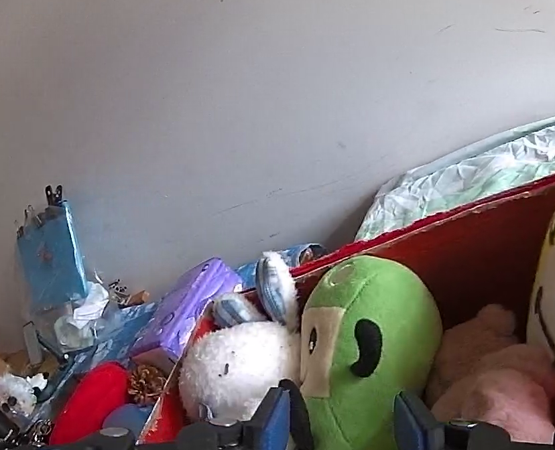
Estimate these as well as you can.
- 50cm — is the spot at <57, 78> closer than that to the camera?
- No.
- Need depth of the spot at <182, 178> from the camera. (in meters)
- About 0.806m from the camera.
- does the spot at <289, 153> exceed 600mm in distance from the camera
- Yes.
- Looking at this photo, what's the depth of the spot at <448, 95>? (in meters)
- It's about 0.579m away.
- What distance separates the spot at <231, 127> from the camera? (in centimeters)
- About 72.2cm.
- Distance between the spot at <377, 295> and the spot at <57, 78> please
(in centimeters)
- Best guess: 75.9cm.
